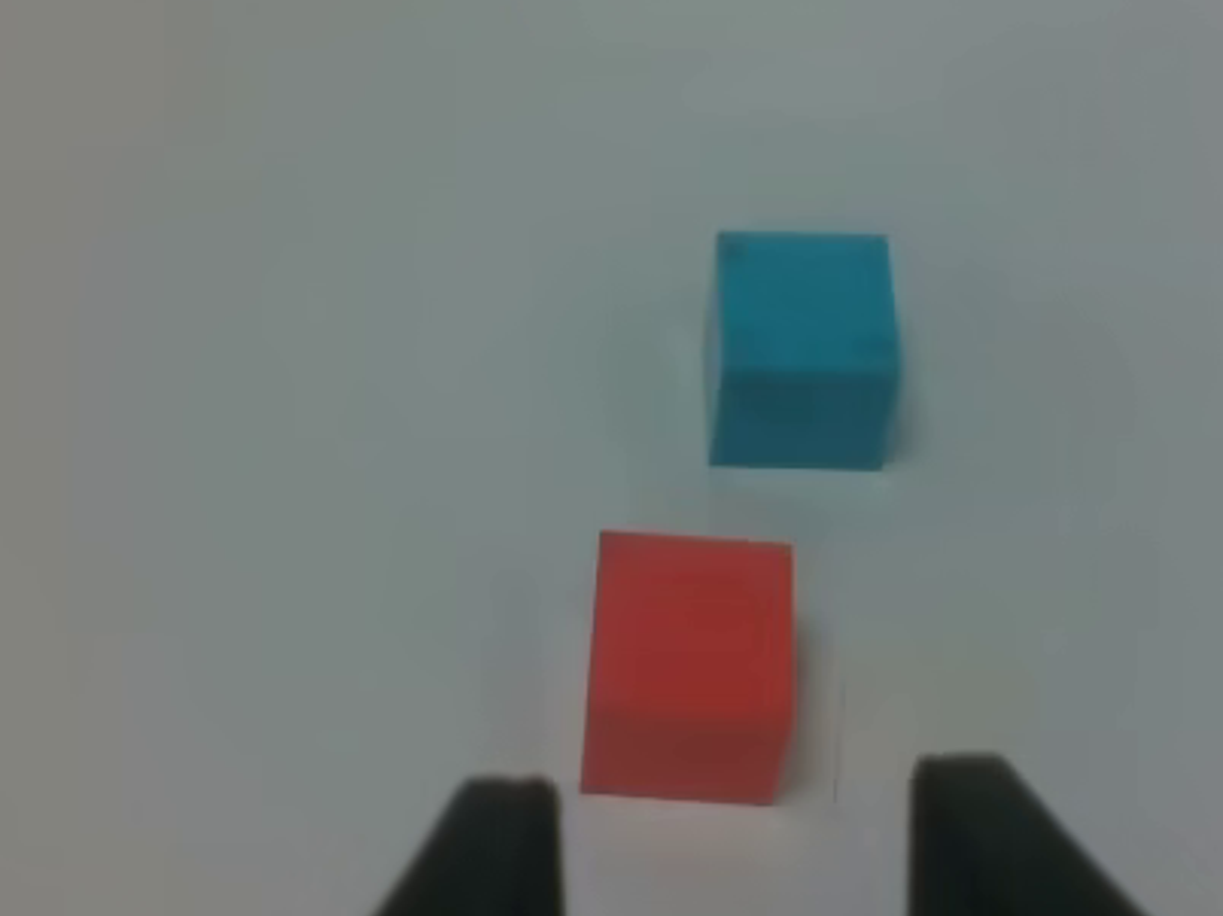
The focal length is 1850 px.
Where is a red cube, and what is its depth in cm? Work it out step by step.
Location: (689, 667)
Endpoints: (684, 798), (702, 537)
Size in pixels = √((702 - 684)² + (798 - 537)²) = 262 px
Actual size ≈ 5.4 cm
Depth = focal length × actual size / size in pixels = 1850 × 5.4 / 262 = 38.1 cm
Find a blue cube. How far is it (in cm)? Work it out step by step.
Location: (804, 348)
Endpoints: (806, 232), (806, 467)
Size in pixels = 467 - 232 = 235 px
Actual size ≈ 5.5 cm
Depth = focal length × actual size / size in pixels = 1850 × 5.5 / 235 = 43.3 cm
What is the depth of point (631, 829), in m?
0.38
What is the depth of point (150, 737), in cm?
38.4
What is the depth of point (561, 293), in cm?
46.7
